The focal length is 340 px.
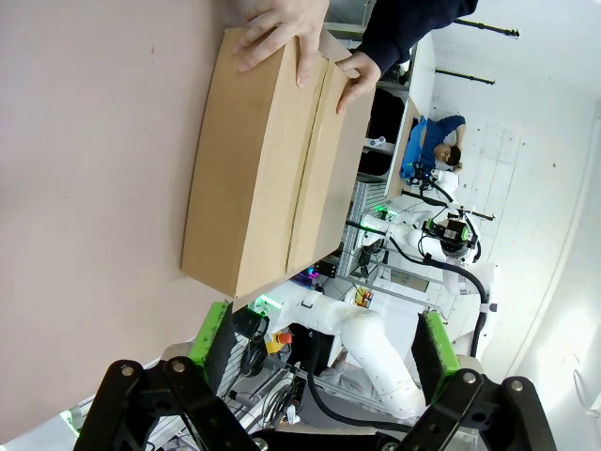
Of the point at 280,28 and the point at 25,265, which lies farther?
the point at 280,28

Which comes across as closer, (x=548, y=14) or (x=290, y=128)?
(x=290, y=128)

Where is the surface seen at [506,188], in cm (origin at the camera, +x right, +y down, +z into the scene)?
(204.8, -43.1, 297.9)

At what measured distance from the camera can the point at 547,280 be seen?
9.673 ft

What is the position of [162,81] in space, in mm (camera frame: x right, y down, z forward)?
(-161, -174, 346)

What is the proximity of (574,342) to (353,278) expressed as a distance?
2242 mm

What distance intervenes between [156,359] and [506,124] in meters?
3.491

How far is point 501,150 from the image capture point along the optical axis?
9.572 feet

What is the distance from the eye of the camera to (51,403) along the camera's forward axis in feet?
0.959

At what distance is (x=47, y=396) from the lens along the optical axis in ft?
0.944

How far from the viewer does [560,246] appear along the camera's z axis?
9.295 ft

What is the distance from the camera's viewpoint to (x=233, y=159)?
0.411m

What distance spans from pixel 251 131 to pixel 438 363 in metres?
0.351

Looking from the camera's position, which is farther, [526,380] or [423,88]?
[423,88]

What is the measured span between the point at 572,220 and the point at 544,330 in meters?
1.207

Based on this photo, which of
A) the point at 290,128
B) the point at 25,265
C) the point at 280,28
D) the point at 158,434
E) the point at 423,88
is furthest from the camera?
the point at 423,88

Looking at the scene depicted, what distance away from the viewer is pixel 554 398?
2091 mm

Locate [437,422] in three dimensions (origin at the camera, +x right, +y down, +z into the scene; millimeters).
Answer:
(35, 49, 74)

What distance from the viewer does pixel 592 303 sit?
2.255m

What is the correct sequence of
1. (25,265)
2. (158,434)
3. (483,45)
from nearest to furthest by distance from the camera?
(25,265) → (158,434) → (483,45)

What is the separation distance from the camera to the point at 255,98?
387mm

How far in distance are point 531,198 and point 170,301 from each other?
3.512 metres

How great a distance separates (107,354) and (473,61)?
11.799 ft
